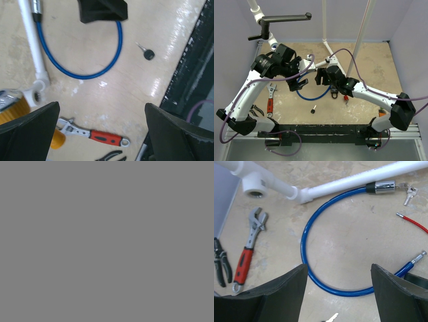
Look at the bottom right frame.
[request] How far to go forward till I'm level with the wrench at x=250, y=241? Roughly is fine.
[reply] Approximately 22 cm
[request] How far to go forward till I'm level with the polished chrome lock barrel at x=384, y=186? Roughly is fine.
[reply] Approximately 21 cm
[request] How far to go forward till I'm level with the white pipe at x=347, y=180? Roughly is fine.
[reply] Approximately 24 cm
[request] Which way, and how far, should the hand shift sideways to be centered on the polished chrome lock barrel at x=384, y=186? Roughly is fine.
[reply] 9 cm to the right
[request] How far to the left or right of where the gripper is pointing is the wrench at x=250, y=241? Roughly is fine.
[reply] 26 cm to the left
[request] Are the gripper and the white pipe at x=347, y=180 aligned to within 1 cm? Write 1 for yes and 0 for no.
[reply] 0
